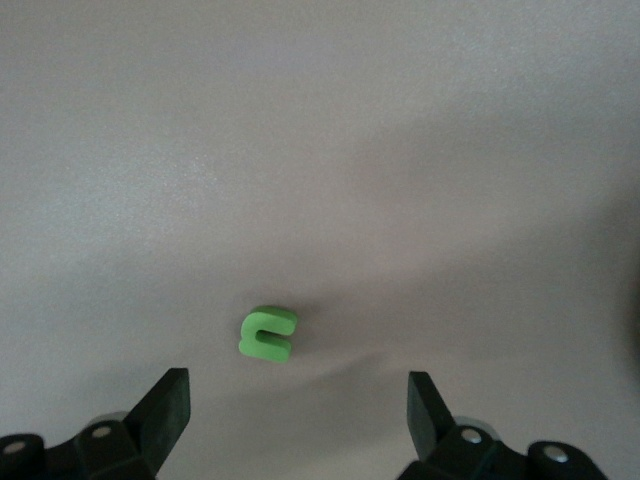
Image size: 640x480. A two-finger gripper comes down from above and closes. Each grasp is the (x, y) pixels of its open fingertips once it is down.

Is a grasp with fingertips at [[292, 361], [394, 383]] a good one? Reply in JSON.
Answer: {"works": false, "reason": "finger_hits_object"}

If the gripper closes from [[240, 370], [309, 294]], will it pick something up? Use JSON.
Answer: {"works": true}

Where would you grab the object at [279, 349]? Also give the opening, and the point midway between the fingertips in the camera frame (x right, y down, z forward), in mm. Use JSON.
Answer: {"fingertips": [[267, 291], [272, 367]], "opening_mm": 38, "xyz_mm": [-25, 41, 184]}

